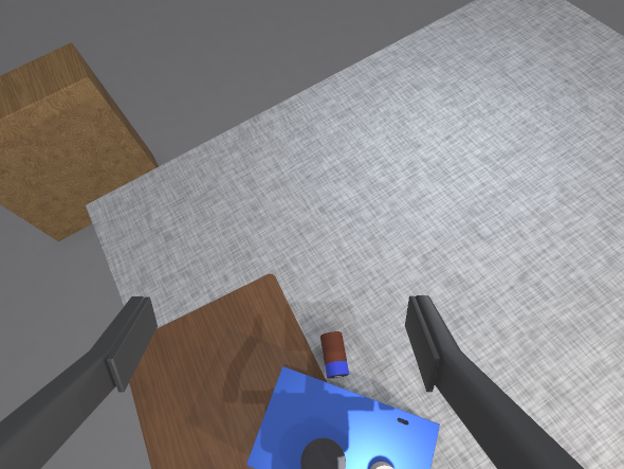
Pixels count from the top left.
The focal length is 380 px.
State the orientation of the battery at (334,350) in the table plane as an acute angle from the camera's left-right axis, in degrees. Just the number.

81

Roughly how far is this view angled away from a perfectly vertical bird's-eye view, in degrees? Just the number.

28

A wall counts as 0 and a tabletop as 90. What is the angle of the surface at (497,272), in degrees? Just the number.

90

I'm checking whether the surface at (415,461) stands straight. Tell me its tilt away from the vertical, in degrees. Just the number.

90

